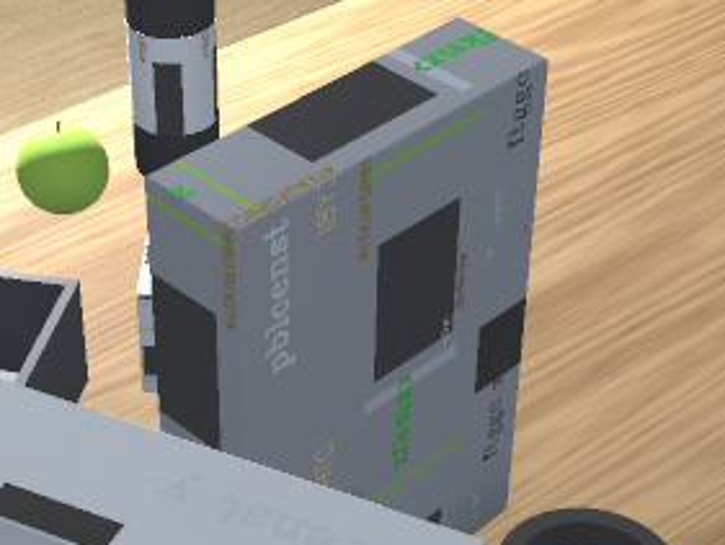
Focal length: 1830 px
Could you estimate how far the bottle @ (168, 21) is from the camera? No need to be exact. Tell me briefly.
1.19 metres.
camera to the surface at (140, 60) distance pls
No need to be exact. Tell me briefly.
Maybe 1.22 metres.
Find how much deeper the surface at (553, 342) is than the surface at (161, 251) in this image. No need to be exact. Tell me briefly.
The surface at (553, 342) is 0.36 metres farther back.
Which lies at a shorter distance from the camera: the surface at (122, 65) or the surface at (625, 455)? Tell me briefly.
The surface at (625, 455), I think.
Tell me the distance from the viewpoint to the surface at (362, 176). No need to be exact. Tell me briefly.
0.78 metres from the camera.
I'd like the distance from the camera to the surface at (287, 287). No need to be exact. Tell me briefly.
It's roughly 0.77 metres from the lens.
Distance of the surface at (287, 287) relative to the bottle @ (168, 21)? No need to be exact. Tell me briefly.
About 0.46 metres, straight-line.
